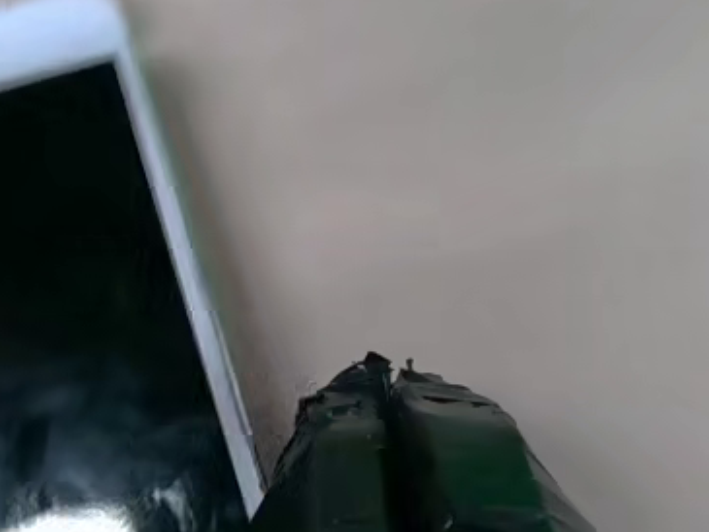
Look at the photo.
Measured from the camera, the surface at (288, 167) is 5.2 inches away.
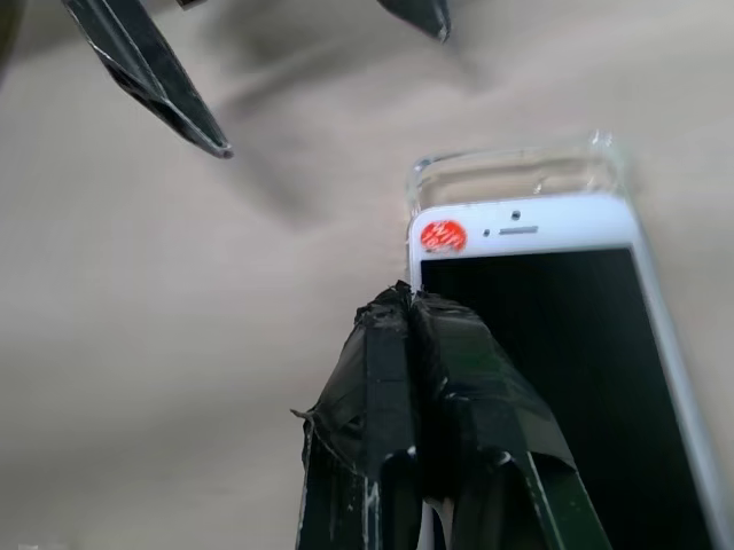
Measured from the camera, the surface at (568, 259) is 4.7 inches away.
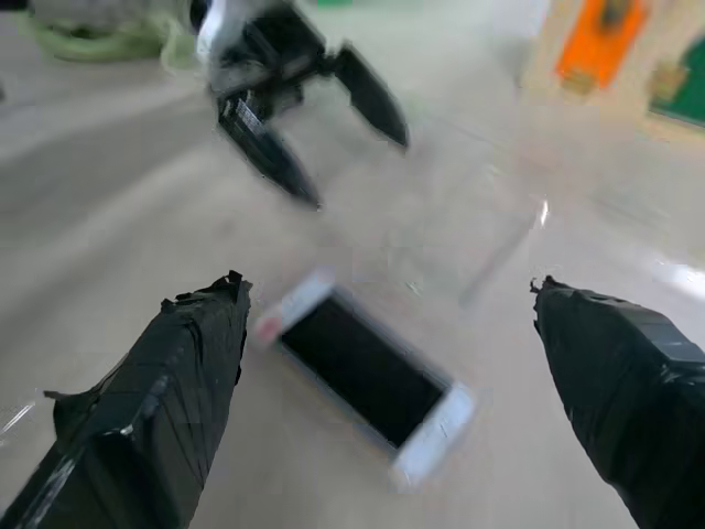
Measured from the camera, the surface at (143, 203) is 11.6 inches away.
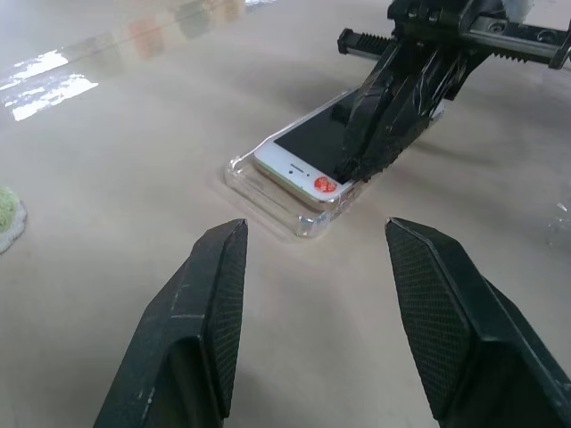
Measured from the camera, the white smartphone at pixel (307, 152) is 7.1 inches away.
